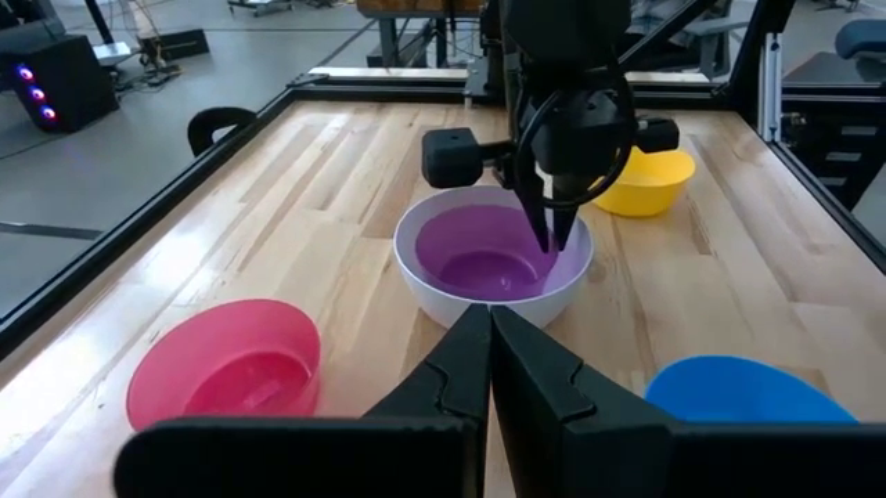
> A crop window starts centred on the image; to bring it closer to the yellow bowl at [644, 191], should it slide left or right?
right
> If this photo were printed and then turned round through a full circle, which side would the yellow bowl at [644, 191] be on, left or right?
right
